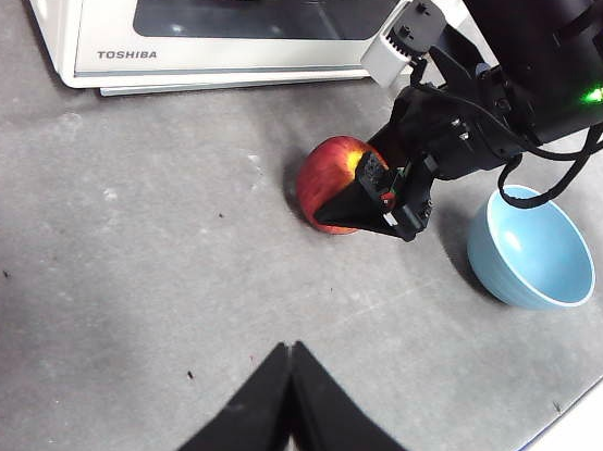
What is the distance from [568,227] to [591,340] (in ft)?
0.397

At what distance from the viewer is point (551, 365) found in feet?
1.498

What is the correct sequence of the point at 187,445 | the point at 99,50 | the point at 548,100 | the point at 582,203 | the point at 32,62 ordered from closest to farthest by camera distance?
the point at 187,445 < the point at 548,100 < the point at 99,50 < the point at 32,62 < the point at 582,203

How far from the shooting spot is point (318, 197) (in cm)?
38.1

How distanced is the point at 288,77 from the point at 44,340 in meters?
0.297

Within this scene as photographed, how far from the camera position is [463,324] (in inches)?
17.12

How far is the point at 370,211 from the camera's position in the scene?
366 mm

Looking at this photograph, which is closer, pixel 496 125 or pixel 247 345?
pixel 496 125

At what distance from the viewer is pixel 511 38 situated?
285 millimetres

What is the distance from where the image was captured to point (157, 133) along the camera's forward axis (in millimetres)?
393

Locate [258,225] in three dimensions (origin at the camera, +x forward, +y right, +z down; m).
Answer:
(0.392, -0.034, 0.000)

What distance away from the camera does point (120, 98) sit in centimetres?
39.4

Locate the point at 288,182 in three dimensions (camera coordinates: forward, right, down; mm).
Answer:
(429, -11, -38)

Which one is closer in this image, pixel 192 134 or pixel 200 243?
pixel 200 243

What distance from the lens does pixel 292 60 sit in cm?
43.8

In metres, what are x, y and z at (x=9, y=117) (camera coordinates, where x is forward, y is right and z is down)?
(0.344, -0.203, -0.075)

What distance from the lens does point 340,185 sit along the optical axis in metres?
0.373

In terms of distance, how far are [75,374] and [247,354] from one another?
0.351 feet

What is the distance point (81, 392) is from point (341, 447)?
0.252 meters

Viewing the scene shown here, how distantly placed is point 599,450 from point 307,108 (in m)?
0.404

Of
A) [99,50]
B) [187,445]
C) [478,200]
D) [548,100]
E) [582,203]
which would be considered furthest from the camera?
[582,203]

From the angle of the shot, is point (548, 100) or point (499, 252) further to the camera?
point (499, 252)

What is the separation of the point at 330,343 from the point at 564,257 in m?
0.261
